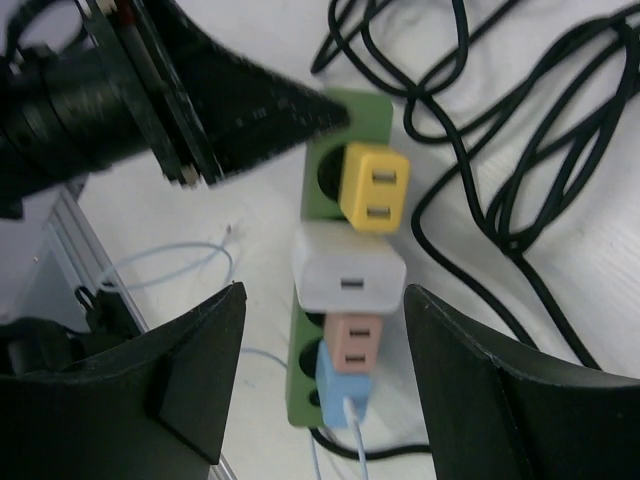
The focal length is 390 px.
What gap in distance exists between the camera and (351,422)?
244 millimetres

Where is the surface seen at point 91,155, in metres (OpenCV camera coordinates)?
(-0.116, -0.045, 0.192)

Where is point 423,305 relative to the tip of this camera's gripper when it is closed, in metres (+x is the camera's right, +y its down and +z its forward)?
(0.031, 0.000, -0.029)

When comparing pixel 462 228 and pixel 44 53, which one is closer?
pixel 44 53

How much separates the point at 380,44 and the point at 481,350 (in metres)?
0.312

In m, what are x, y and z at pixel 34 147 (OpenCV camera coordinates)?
(-0.137, -0.046, 0.181)

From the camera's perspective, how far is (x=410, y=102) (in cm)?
30.0

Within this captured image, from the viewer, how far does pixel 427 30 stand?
0.308 metres

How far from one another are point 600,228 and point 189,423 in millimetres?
258

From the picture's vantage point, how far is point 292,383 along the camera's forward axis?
28.2 cm

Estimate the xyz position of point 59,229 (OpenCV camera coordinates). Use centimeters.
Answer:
(-41.2, -2.6, 59.7)

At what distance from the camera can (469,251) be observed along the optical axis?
284 mm

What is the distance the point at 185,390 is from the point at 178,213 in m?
0.404

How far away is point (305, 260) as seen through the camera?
19.6cm

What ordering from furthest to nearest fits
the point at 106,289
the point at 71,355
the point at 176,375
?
the point at 106,289 → the point at 71,355 → the point at 176,375

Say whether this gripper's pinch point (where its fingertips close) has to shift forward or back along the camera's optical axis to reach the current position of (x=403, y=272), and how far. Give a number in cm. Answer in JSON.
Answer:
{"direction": "forward", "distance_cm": 5.4}

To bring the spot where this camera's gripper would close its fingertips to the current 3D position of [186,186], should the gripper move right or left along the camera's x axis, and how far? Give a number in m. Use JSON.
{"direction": "left", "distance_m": 0.069}

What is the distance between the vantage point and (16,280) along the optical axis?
64.8 centimetres

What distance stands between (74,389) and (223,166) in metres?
0.167

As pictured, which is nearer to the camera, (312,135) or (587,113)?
(312,135)

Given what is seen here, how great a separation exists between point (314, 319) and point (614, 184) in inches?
8.11

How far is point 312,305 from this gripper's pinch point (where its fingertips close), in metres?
0.057

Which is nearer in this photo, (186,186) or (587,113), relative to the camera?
(186,186)

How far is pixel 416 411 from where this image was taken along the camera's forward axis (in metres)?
0.299

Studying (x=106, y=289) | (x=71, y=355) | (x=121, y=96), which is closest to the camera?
(x=121, y=96)

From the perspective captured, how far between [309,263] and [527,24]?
23.1cm

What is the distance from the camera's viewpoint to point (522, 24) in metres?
0.271
